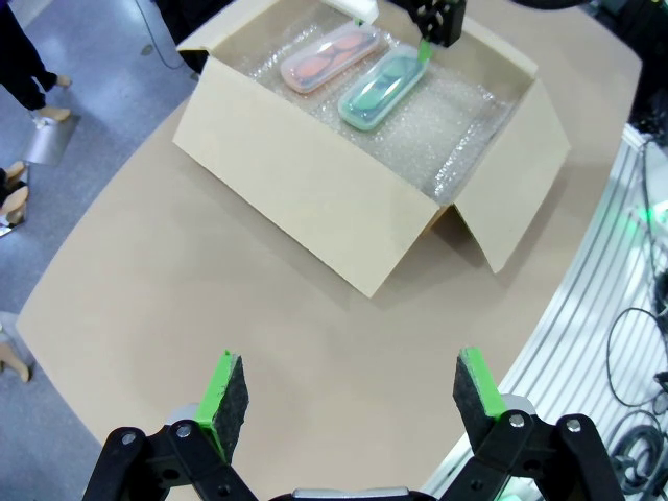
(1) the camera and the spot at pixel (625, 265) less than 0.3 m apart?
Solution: No
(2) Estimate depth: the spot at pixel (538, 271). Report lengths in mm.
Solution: Roughly 461 mm
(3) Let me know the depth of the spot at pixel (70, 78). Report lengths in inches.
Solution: Roughly 58.9 in
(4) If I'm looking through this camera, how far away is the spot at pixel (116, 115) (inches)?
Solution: Roughly 57.6 in
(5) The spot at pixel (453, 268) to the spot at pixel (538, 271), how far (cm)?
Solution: Roughly 12.5 cm
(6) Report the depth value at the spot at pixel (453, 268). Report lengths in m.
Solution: Roughly 0.461 m
